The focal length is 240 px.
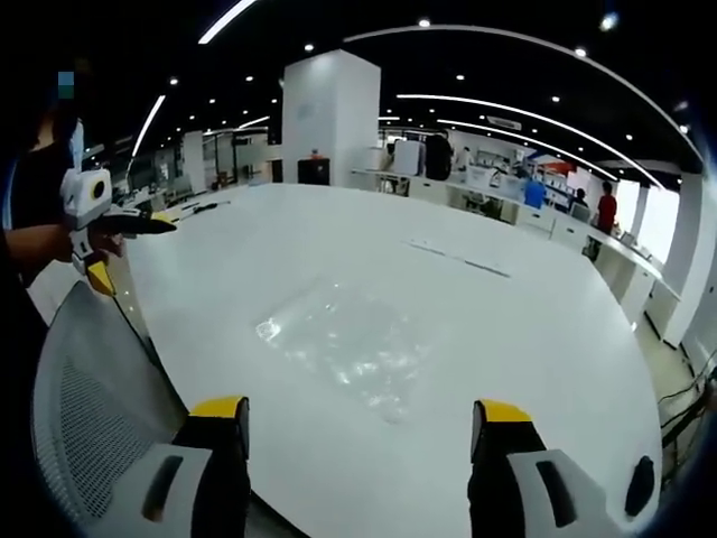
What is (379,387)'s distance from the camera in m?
0.246

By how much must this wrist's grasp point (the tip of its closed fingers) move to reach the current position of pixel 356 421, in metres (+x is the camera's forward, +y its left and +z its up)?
(0.081, 0.014, -0.079)

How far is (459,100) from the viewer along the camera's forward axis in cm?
360.0

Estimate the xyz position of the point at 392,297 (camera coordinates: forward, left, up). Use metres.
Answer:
(0.395, -0.056, -0.020)

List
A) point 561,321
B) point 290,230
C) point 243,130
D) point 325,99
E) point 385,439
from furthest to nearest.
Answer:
point 243,130 > point 325,99 > point 290,230 > point 561,321 > point 385,439

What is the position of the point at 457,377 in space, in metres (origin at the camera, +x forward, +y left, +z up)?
(0.256, -0.120, -0.111)

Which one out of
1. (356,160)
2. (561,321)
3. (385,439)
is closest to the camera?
(385,439)

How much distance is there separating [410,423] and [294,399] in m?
0.124

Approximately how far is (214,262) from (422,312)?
1.518 ft

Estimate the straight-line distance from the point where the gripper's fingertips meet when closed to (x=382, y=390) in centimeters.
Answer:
13.0

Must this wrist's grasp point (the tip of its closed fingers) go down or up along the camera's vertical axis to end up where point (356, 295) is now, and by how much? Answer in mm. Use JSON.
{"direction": "up", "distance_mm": 40}

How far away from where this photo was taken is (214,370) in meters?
0.242

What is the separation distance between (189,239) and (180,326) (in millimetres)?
464

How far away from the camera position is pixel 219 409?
3.14 inches

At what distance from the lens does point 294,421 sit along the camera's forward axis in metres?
0.202

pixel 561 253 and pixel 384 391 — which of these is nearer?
pixel 384 391

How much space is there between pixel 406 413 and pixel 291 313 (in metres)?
0.219

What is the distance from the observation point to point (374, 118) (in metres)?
2.491

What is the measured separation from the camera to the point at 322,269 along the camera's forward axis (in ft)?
1.532

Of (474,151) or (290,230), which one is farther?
(474,151)

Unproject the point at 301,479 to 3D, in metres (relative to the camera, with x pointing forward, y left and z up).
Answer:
(0.152, 0.050, -0.168)

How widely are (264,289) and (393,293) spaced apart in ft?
0.740

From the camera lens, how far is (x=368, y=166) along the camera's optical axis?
2682 millimetres

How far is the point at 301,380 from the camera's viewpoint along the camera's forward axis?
0.813 ft

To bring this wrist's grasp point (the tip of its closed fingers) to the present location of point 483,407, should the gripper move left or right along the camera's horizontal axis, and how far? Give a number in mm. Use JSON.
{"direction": "right", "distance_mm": 43}

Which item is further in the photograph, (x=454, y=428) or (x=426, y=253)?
(x=426, y=253)

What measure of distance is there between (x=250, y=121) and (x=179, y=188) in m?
2.454
